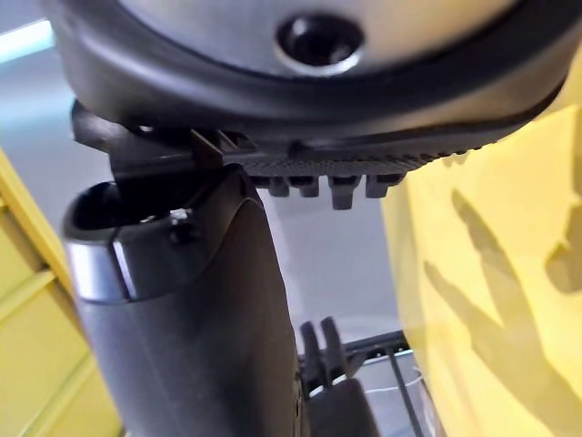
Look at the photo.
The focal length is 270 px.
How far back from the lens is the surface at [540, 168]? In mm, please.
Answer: About 124 mm.
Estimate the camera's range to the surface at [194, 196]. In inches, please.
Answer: About 2 in.
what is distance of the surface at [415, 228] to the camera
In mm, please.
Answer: About 318 mm.
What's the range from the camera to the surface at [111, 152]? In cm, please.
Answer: About 6 cm.
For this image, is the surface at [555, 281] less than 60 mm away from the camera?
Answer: No.
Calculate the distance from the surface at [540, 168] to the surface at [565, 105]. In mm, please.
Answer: About 30 mm.
